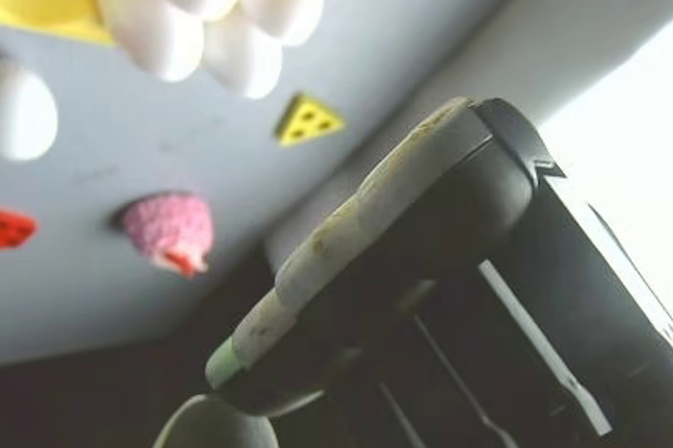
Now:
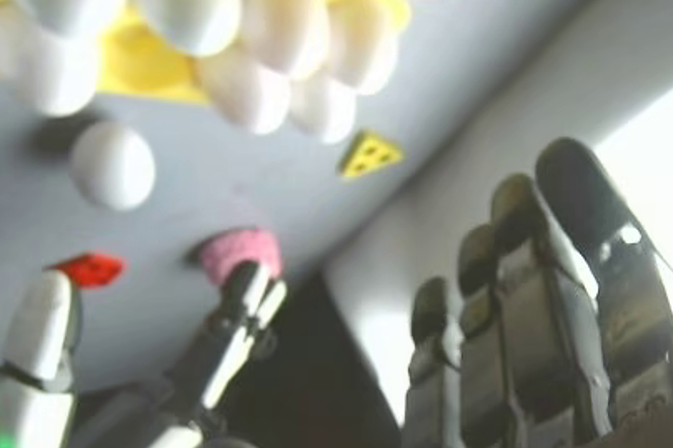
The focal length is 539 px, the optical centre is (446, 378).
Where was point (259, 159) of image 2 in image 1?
[183, 115]
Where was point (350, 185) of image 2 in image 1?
[288, 153]
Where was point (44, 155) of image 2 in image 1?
out of view
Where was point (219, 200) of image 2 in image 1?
[140, 159]
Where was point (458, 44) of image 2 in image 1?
[401, 5]
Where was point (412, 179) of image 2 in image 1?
[356, 150]
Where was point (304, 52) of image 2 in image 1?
out of view
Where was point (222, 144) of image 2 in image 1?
[140, 95]
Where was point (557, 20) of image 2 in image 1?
out of view
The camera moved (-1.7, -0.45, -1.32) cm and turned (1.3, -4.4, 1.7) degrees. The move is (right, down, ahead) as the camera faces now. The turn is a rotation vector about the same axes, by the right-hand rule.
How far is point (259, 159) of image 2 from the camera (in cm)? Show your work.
Match in image 1: (183, 115)
Lens distortion: small
Without the rotation = (183, 115) rotated by (-1.3, 4.4, -1.7) degrees = (228, 145)
Disparity in x = 228 − 259 = -31 px
Pixels from centre = 228 − 446 = -218 px
Depth = (focal length × move right − pixels from centre × move ahead) ÷ disparity = (539 × (-1.7) − (-218) × (-1.32)) ÷ (-31) = (-916.3 − 287.76) ÷ (-31) = -1204.06 ÷ (-31) = 38.8 cm
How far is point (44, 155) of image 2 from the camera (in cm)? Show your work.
Match in image 1: out of view, so can't triangulate
Estimated depth ≈ 29.6 cm
